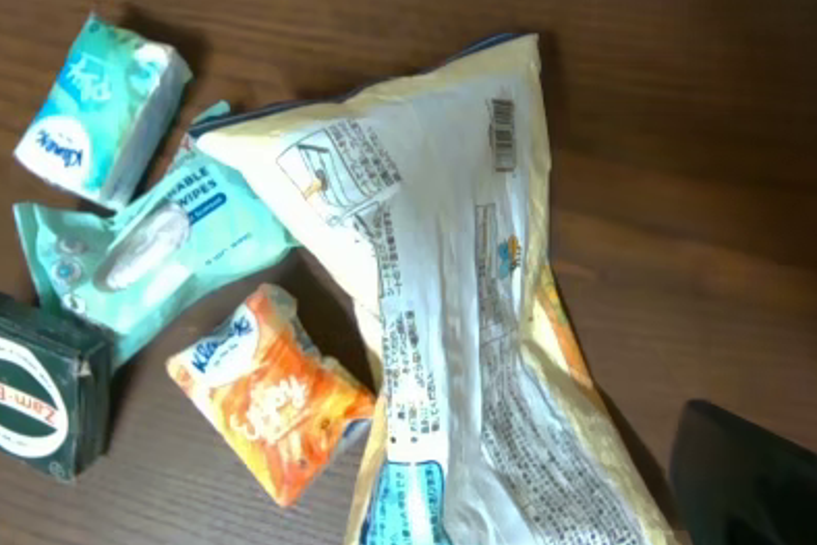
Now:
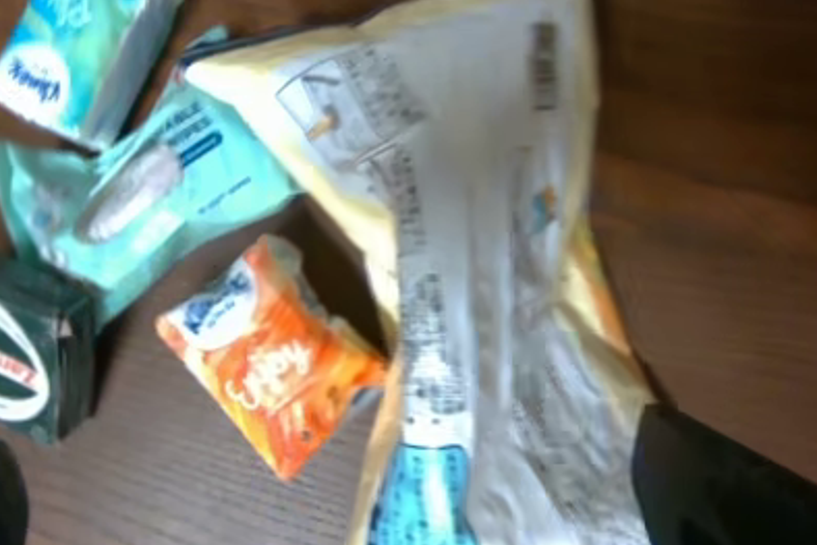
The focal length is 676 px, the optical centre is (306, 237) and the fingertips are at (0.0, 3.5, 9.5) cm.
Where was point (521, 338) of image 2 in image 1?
[490, 370]
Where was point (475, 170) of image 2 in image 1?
[445, 223]
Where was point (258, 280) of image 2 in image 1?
[258, 323]
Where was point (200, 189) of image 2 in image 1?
[206, 243]
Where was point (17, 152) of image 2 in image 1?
[43, 212]
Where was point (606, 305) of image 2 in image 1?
[569, 343]
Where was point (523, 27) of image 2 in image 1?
[484, 102]
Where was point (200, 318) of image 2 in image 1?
[206, 357]
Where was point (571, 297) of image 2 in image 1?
[536, 335]
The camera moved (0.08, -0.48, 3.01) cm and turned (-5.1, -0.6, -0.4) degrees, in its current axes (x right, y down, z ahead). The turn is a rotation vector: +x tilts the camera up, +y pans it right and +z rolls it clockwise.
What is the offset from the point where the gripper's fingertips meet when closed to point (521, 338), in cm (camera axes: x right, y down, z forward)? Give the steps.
In image 1: (490, 370)
Lens distortion: small
Without the rotation = (490, 370) rotated by (5.1, 0.6, 0.4) degrees = (494, 310)
Shift in y = 310 − 338 = -28 px
Pixels from centre = 310 − 237 = 73 px
Depth = (focal length × move down − pixels from centre × move ahead) ÷ shift = (676 × (-0.48) − 73 × 3.01) ÷ (-28) = (-324.48 − 219.73) ÷ (-28) = -544.21 ÷ (-28) = 19.4 cm
Right of the camera = (x − centre x) × depth ÷ focal length = (521 − 306) × 19.4 ÷ 676 = 6.2 cm
Down from the camera = (y − centre y) × depth ÷ focal length = (338 − 237) × 19.4 ÷ 676 = 2.9 cm
Offset = (right, down, depth) − fingertips = (6.2, 2.9, 19.4) − (0.0, 3.5, 9.5) = (6.2, -0.6, 9.9) cm
Would closing now pinch that exact spot? no
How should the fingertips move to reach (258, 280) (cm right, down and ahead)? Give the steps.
In image 1: (258, 323)
Lens distortion: small
Without the rotation = (258, 323) rotated by (5.1, 0.6, 0.4) degrees = (265, 262)
Shift in y = 262 − 280 = -18 px
Pixels from centre = 262 − 237 = 25 px
Depth = (focal length × move down − pixels from centre × move ahead) ÷ shift = (676 × (-0.48) − 25 × 3.01) ÷ (-18) = (-324.48 − 75.25) ÷ (-18) = -399.73 ÷ (-18) = 22.2 cm
Right of the camera = (x − centre x) × depth ÷ focal length = (258 − 306) × 22.2 ÷ 676 = -1.6 cm
Down from the camera = (y − centre y) × depth ÷ focal length = (280 − 237) × 22.2 ÷ 676 = 1.4 cm
Offset = (right, down, depth) − fingertips = (-1.6, 1.4, 22.2) − (0.0, 3.5, 9.5) = (-1.6, -2.1, 12.7) cm
Would closing now pinch that exact spot? no
